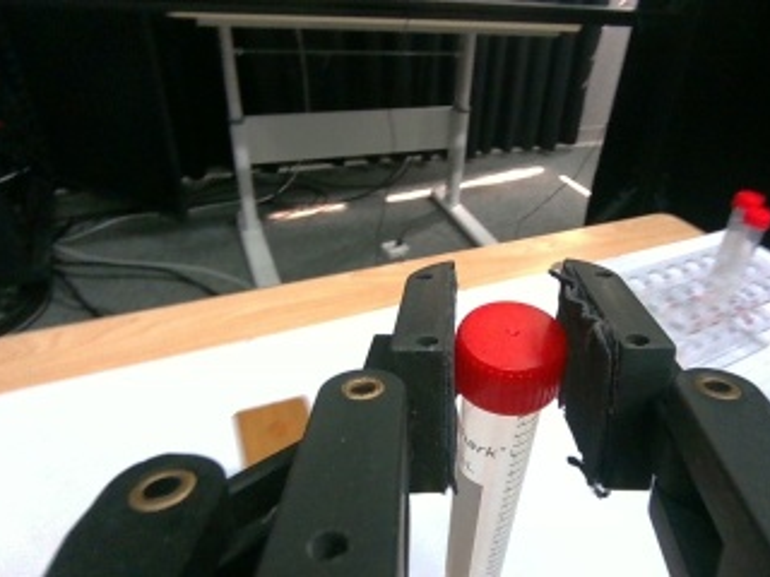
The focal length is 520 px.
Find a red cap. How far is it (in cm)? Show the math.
Pixel: (511, 340)
Edges: (510, 304), (510, 414)
Apparent size = 414 - 304 = 110 px
Real size ~ 2.1 cm
Depth = focal length * real size / apparent size = 520 * 2.1 / 110 = 9.9 cm
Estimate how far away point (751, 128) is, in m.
1.25
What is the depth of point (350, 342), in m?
0.43
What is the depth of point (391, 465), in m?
0.06
